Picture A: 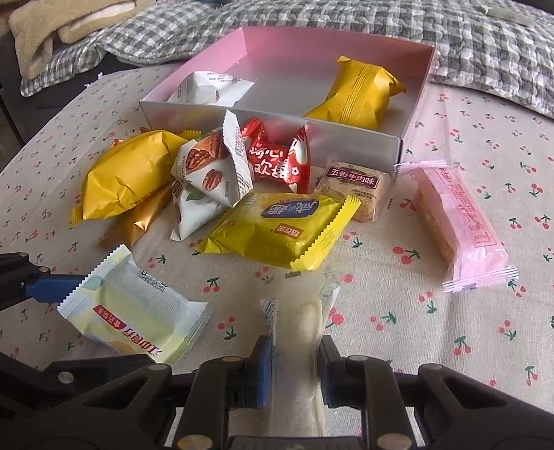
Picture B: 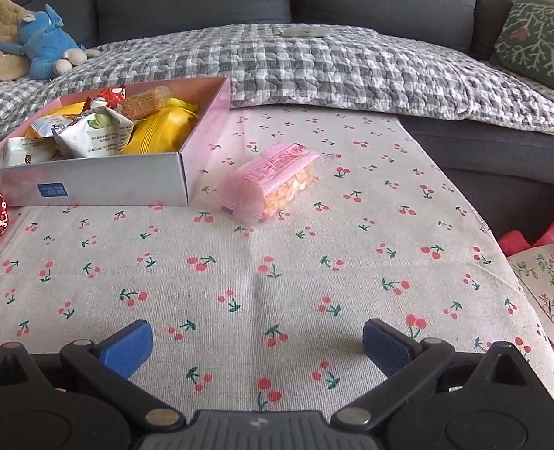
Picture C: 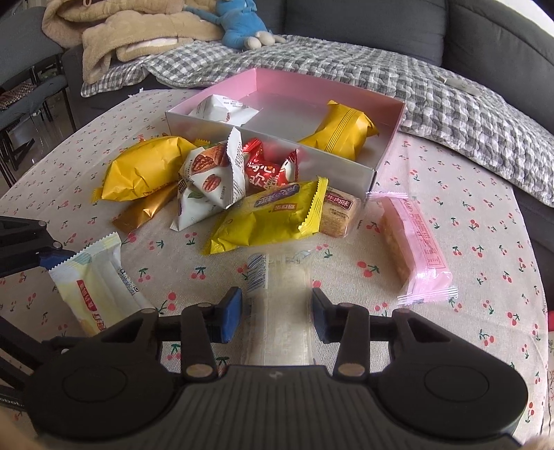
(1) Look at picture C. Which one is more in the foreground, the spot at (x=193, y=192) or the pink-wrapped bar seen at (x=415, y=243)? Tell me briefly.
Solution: Closer: the pink-wrapped bar seen at (x=415, y=243)
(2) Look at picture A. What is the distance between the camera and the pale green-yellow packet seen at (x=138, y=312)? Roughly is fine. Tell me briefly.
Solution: Approximately 18 centimetres.
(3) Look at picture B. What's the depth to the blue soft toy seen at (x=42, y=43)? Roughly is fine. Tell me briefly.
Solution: 55 centimetres.
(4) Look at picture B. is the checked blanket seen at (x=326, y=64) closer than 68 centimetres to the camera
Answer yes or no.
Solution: yes
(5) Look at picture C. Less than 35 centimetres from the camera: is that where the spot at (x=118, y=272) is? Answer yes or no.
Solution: yes
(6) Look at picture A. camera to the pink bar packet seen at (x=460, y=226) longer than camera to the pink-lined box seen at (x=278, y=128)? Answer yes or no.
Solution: no
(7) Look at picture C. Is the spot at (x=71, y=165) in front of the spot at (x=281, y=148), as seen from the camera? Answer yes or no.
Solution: no
